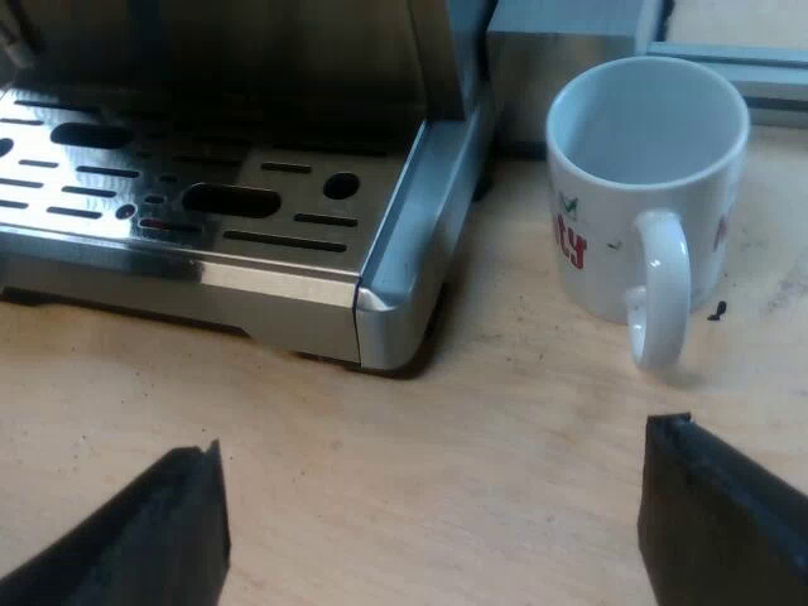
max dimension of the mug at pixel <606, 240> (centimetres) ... 12.3
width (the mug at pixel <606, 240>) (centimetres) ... 7.8
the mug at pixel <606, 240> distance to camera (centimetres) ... 33.3
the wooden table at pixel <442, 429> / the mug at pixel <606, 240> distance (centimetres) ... 11.5
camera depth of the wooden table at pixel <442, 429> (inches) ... 14.4
